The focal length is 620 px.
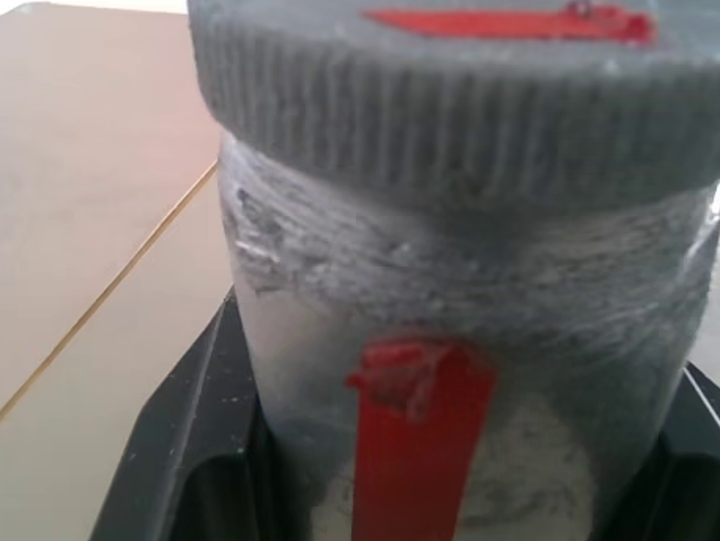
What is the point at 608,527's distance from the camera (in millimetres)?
67

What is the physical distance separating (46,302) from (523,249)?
12.56 inches

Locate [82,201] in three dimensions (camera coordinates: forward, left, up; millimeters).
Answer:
(397, 179, 45)

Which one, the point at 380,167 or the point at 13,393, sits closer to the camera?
the point at 380,167

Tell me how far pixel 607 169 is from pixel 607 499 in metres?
0.035

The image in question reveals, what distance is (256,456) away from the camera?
6.1 centimetres

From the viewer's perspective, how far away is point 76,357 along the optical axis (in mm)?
289

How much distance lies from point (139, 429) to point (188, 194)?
1.178 ft

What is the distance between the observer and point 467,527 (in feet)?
0.197

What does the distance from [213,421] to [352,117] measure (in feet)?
0.108

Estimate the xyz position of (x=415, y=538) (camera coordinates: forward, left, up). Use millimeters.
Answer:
(61, -5, -26)

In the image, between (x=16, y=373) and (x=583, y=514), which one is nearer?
(x=583, y=514)

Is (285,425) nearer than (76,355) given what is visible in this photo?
Yes

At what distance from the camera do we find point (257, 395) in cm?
6.5

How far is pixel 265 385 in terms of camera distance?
2.39 inches

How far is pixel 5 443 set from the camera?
251 mm

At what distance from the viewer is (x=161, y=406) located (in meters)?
0.065
